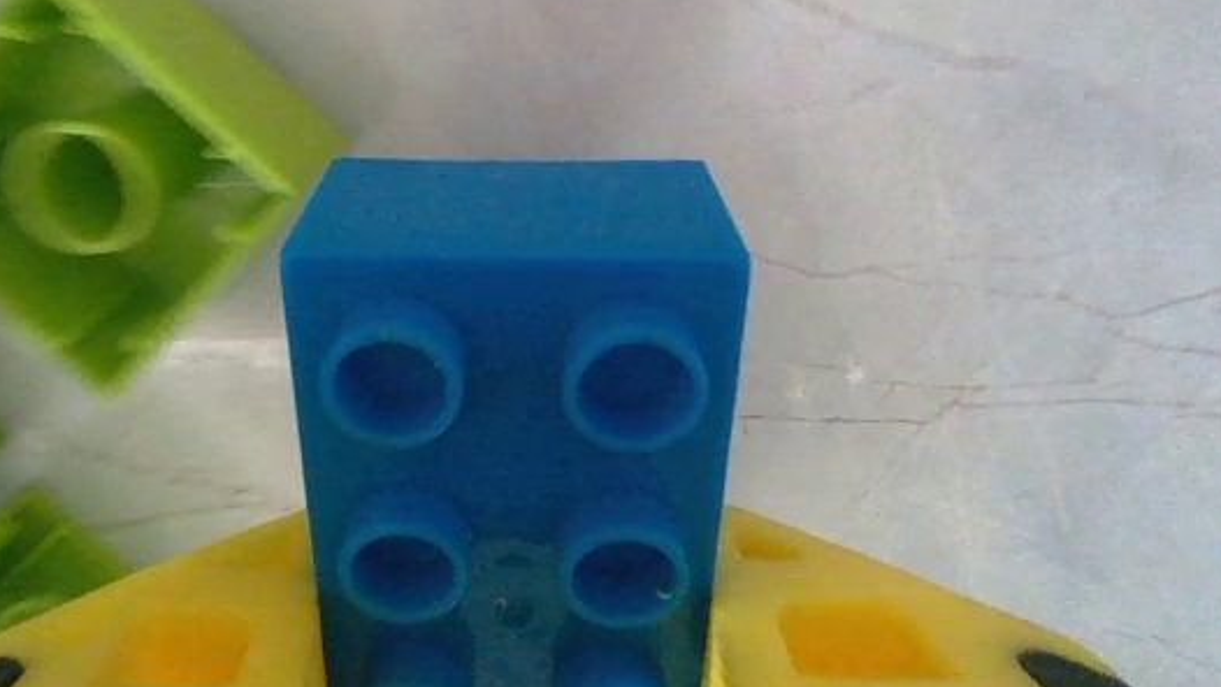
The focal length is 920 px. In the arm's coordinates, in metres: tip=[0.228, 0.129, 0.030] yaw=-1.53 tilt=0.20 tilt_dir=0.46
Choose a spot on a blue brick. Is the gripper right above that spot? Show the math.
Blue brick: pixel (514, 442)
Going straight down, the gripper lands at: (512, 558)
Offset right in the picture: about 0.002 m
Offset up in the picture: about 0.026 m
Picture right, in the arm's axes = (cos(yaw), sin(yaw)) = (cos(-1.53), sin(-1.53)) = (0.041, -0.999)
Picture up, in the arm's axes = (-sin(yaw), cos(yaw)) = (0.999, 0.041)
Move = offset right * picture right + offset up * picture up = 0.002 * (0.041, -0.999) + 0.026 * (0.999, 0.041) = (0.026, -0.001) m
New position = tip + move = (0.228, 0.129) + (0.026, -0.001) = (0.254, 0.128) m
Distance to move = sqrt(0.026^2 + (-0.001)^2) = 0.026 m
Lined up (within 0.02 m)? 0.026 >= 0.02, so no
